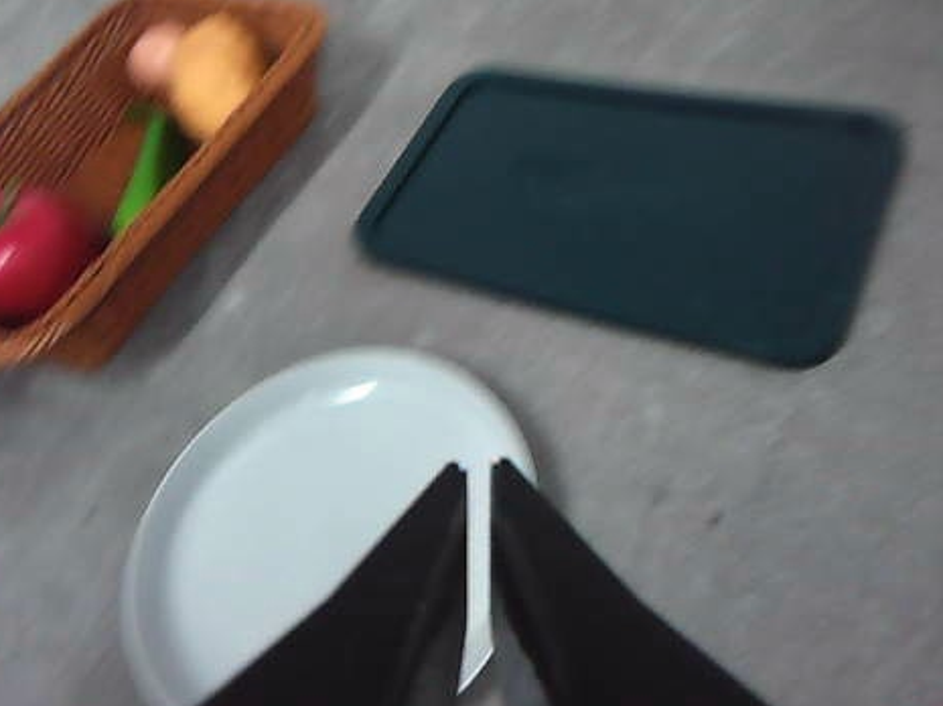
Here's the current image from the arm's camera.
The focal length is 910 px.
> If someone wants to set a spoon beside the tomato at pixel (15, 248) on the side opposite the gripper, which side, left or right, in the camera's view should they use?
Left
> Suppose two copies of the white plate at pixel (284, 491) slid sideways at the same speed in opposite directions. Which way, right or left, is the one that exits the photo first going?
Left
